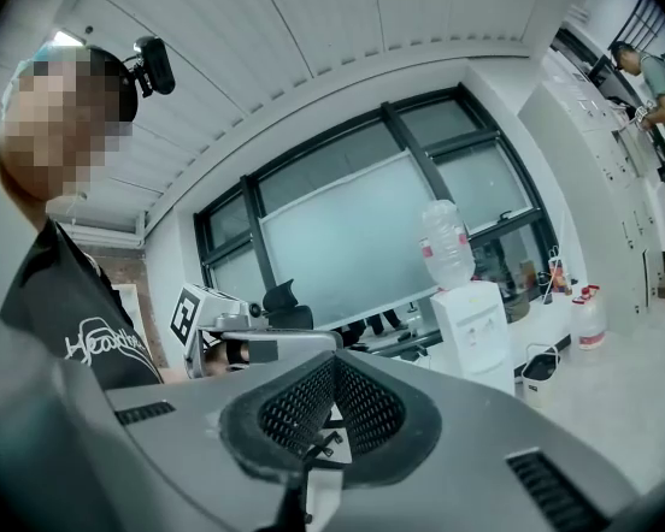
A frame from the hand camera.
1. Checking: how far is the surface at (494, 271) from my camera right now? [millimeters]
1406 millimeters
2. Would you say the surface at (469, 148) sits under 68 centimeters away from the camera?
No
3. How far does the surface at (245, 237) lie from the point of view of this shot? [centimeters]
188.6 centimeters
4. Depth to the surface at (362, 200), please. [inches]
61.5 inches
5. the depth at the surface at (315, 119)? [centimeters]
148.1 centimeters
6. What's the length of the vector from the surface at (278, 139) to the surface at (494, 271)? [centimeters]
251.2 centimeters
